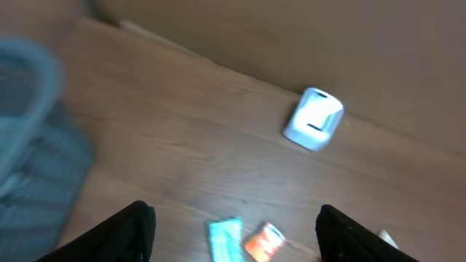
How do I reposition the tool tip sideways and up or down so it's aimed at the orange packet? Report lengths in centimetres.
Right by 6 centimeters; down by 35 centimeters

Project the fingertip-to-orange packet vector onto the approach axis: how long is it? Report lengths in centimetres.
26 centimeters

